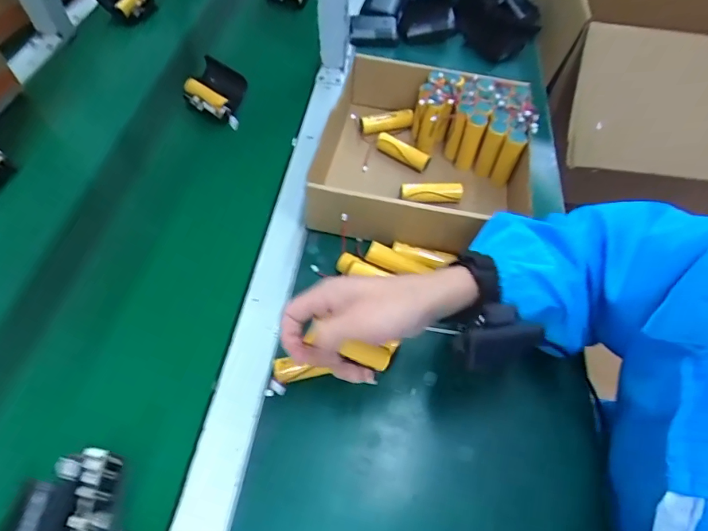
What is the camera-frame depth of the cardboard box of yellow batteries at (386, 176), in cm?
51.7
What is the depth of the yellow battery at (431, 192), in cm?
50.8
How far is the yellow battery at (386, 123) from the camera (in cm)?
57.9
